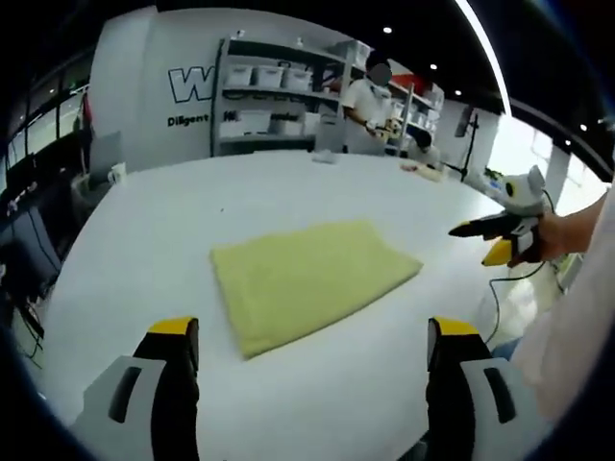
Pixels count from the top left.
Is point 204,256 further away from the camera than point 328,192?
No
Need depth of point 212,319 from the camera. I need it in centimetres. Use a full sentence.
From where the picture was taken, point 212,319 is about 23.8 cm away.
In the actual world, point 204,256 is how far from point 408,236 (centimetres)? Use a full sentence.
Point 408,236 lies at a distance from point 204,256 of about 47.8 cm.
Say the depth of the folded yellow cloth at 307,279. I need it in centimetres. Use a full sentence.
The camera sees the folded yellow cloth at 307,279 at a depth of 32.6 cm.
